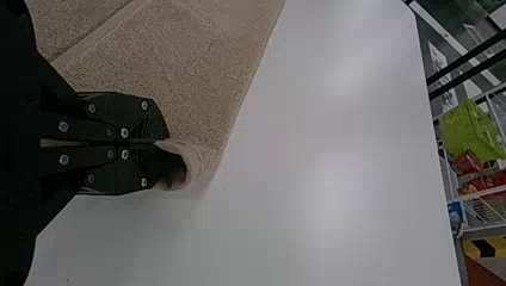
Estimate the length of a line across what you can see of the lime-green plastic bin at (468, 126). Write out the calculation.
Actual size ~ 34.2 cm
Opposite edges: (458, 105), (477, 157)
Apparent size = sqrt((477 - 458)**2 + (157 - 105)**2) = 55 px
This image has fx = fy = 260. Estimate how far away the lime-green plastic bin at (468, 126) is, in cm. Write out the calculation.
Depth = focal length * actual size / apparent size = 260 * 34.2 / 55 = 161.7 cm
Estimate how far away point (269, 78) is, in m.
0.322
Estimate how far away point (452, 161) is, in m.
1.476
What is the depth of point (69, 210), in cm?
16.2
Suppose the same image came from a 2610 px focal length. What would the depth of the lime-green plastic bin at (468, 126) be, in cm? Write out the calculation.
Depth = focal length * actual size / apparent size = 2610 * 34.2 / 55 = 1622.9 cm
